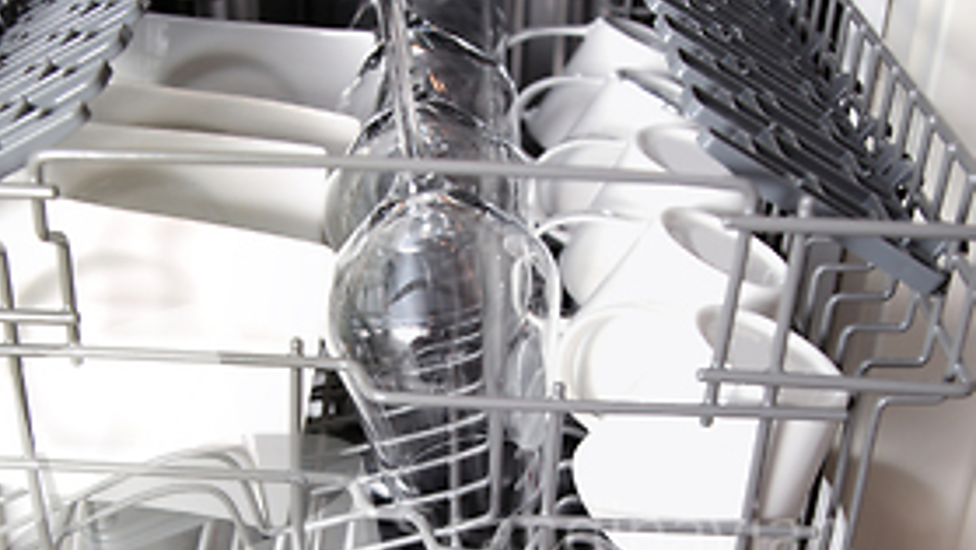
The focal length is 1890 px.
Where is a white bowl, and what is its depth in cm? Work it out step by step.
Location: (194, 176)
Endpoints: (43, 155), (323, 194)
Size in the image = sqrt((323 - 43)^2 + (194 - 155)^2) = 283 px
Actual size ≈ 11.4 cm
Depth = focal length * actual size / size in the image = 1890 * 11.4 / 283 = 76.1 cm
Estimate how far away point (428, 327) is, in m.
0.769
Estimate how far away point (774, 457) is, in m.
0.701
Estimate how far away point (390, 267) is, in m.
0.746
